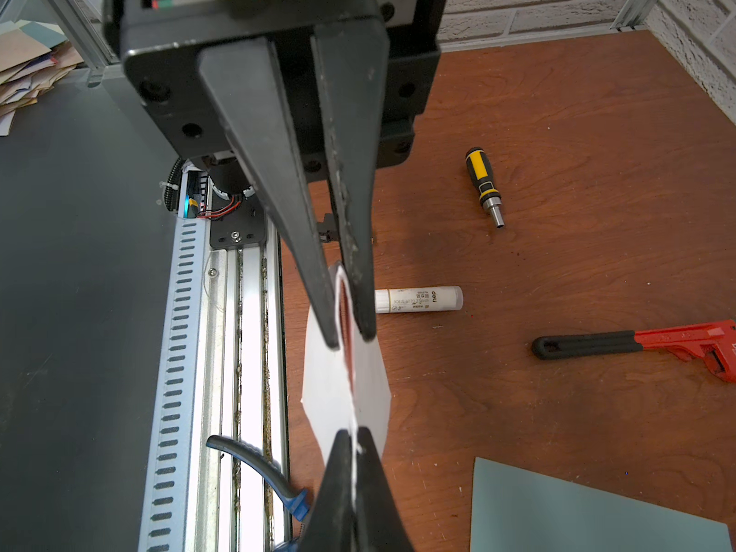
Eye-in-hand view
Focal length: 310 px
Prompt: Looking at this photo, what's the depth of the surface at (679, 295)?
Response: The camera is 38.8cm from the surface at (679, 295).

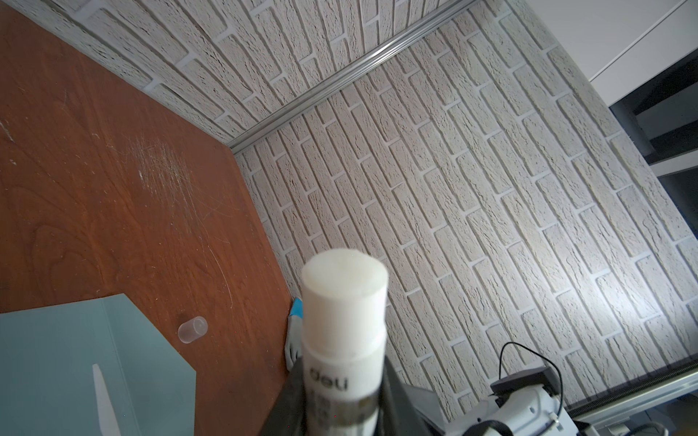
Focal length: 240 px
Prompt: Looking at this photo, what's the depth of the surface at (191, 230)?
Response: The camera is 43.4cm from the surface at (191, 230).

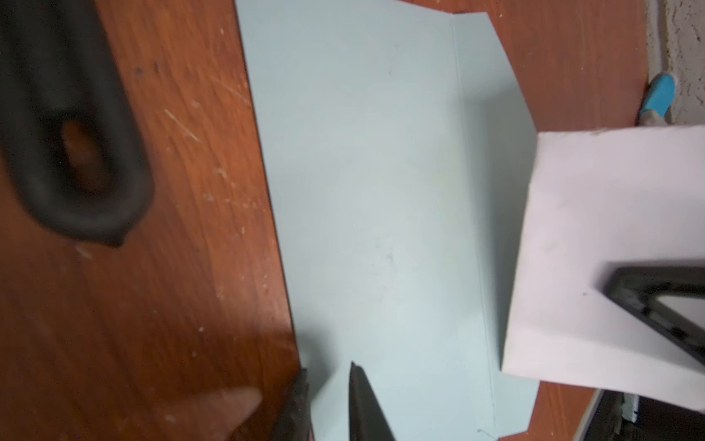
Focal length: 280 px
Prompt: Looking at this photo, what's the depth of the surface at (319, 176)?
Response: The camera is 10.4cm from the surface at (319, 176).

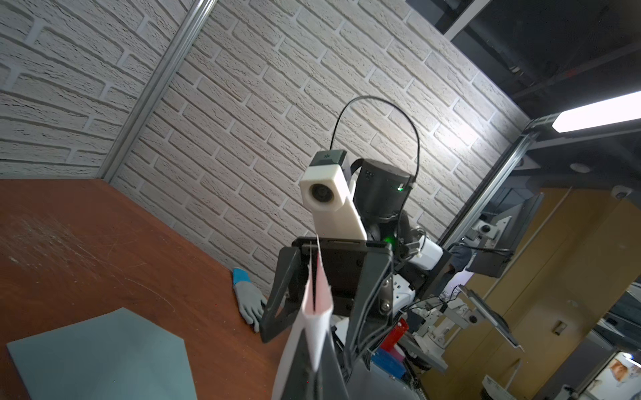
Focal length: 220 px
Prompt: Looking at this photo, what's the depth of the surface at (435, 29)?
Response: The camera is 68.3cm from the surface at (435, 29).

